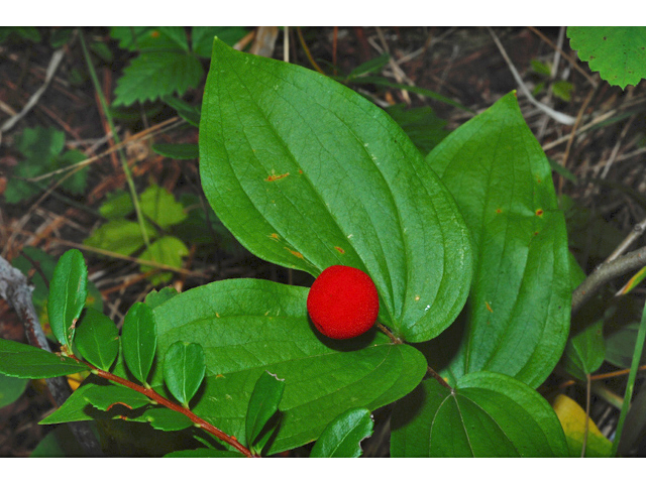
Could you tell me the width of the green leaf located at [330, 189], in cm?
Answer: Approx. 2.5 centimetres
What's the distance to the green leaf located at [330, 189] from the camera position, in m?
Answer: Approx. 0.097 metres
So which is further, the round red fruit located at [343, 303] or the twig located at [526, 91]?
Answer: The twig
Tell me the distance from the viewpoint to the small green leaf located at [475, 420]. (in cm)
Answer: Approx. 9.8 centimetres
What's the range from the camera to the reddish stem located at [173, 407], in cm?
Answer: Approx. 8.8 centimetres
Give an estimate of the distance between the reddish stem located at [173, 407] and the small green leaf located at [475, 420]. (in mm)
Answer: Approx. 40 millimetres
